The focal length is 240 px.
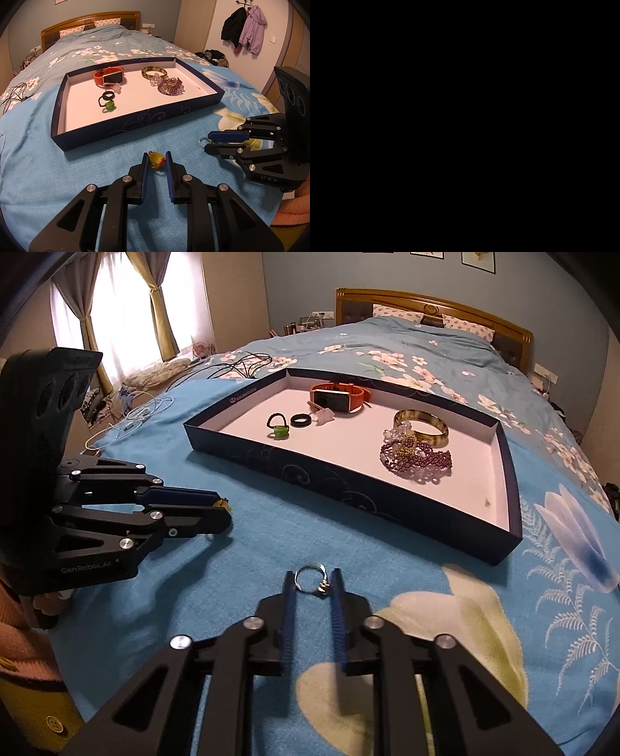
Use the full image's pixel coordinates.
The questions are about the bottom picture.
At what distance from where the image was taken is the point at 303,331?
186.7 centimetres

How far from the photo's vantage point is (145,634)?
0.109 metres

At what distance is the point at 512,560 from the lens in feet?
0.402

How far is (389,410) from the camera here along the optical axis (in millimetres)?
253

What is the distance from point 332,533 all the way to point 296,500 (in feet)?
0.124

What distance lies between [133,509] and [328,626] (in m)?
0.201

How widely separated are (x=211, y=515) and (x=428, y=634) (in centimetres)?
14.2

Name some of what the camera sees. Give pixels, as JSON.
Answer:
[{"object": "silver ring", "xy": [308, 582]}, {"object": "pendant", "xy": [222, 505]}]

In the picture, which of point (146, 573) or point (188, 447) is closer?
point (146, 573)

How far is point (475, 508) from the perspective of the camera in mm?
155

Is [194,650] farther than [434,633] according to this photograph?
No

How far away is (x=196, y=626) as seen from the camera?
0.114 meters

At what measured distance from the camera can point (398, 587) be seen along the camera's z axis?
0.404 feet

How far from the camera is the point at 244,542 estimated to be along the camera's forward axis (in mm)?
149

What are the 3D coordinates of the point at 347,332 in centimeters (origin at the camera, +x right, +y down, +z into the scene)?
(22.7, -116.5, 113.2)

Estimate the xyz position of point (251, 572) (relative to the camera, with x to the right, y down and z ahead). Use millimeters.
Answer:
(-35, 31, 136)

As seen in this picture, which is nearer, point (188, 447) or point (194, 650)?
point (194, 650)

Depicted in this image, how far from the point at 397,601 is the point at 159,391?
232.0 cm
